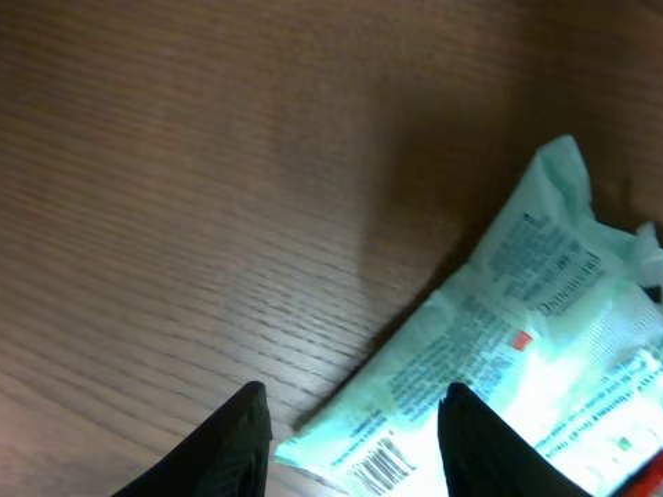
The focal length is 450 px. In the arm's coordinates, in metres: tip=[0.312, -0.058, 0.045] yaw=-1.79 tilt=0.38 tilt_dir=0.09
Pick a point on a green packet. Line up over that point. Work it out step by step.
Green packet: at (602, 367)
Spot straight below the gripper: (368, 332)
Error right in the image ~ 0.062 m
Error up in the image ~ 0.002 m
Image right, in the arm's axes = (cos(yaw), sin(yaw)) = (cos(-1.79), sin(-1.79)) = (-0.217, -0.976)
Image up, in the arm's axes = (-sin(yaw), cos(yaw)) = (0.976, -0.217)
Move = error right * image right + error up * image up = 0.062 * (-0.217, -0.976) + 0.002 * (0.976, -0.217) = (-0.012, -0.061) m
Target = tip + move = (0.312, -0.058) + (-0.012, -0.061) = (0.300, -0.119) m
Length of the move = sqrt((-0.012)**2 + (-0.061)**2) = 0.062 m
Lined up before the move (within 0.02 m)? 0.062 >= 0.02, so no
